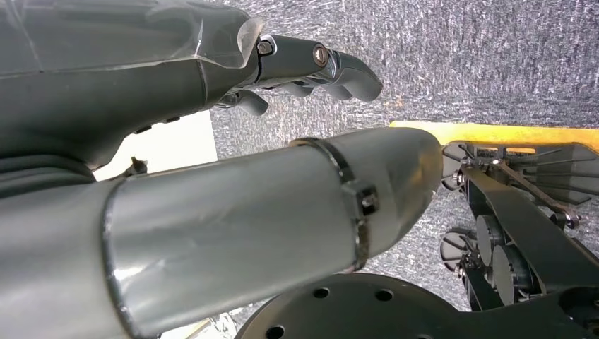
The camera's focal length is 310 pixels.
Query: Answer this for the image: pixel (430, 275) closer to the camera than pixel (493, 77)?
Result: no
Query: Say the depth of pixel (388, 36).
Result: approx. 58 cm
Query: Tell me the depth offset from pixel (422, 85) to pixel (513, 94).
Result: approx. -9 cm
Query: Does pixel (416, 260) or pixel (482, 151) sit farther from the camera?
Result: pixel (416, 260)
